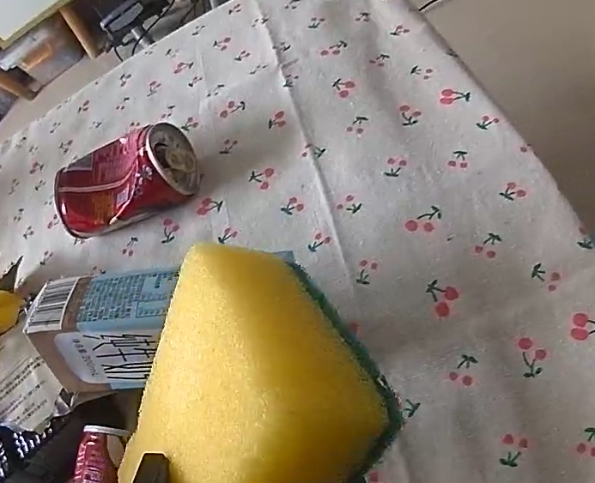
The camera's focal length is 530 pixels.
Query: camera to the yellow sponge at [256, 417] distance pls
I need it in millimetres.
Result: 81 millimetres
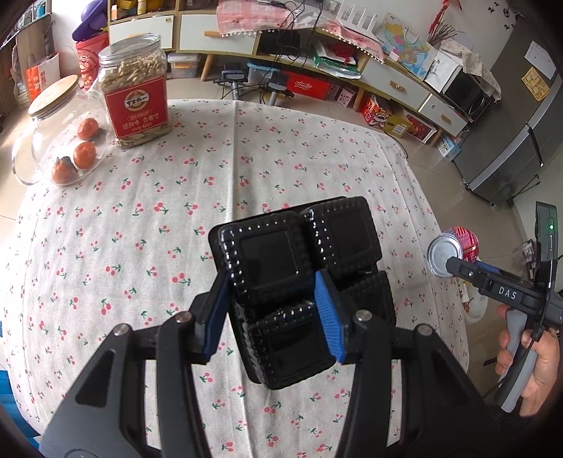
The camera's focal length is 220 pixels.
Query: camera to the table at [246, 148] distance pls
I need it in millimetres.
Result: 299 millimetres
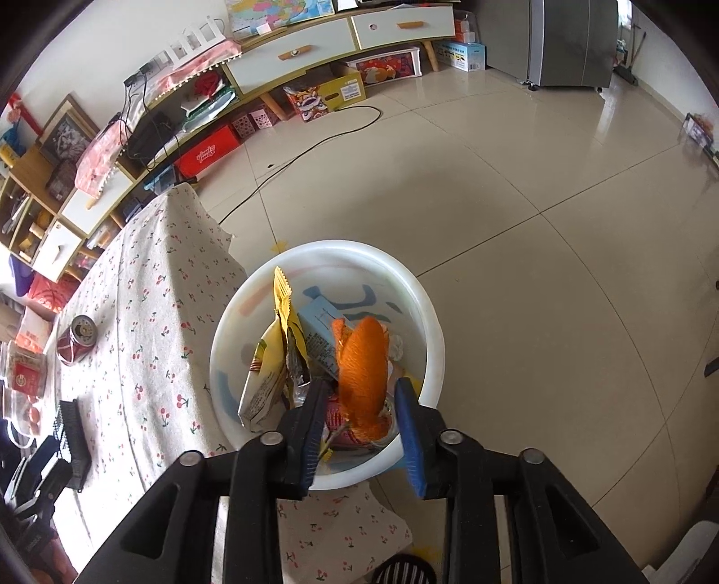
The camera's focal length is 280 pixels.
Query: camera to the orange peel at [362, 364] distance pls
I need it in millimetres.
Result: 115 millimetres
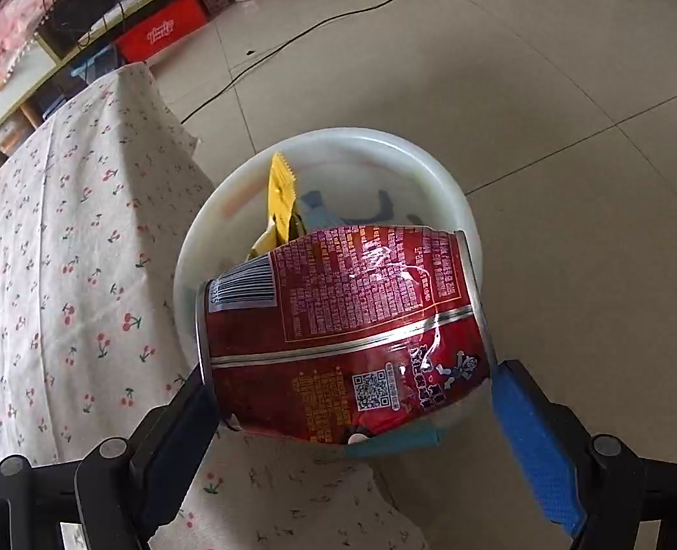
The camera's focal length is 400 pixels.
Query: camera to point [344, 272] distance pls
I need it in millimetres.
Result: 110 millimetres
